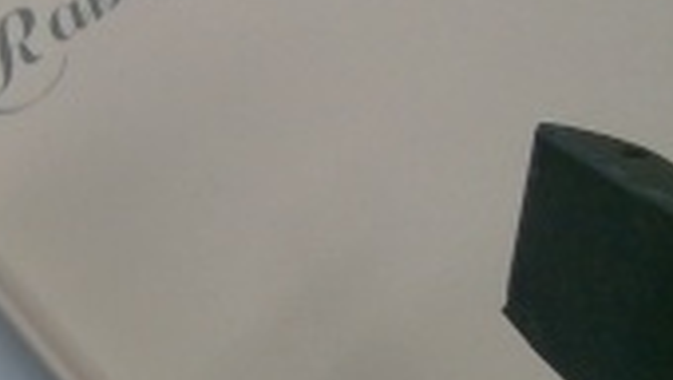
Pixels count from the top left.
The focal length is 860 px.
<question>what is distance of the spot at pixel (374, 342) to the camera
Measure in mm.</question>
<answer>185mm</answer>
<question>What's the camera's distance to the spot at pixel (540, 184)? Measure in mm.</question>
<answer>109mm</answer>
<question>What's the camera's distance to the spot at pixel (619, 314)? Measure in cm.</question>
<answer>10cm</answer>
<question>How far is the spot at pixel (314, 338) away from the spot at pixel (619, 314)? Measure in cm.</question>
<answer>10cm</answer>
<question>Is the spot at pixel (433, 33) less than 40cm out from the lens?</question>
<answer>yes</answer>
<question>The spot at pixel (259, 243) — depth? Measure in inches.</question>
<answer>8in</answer>
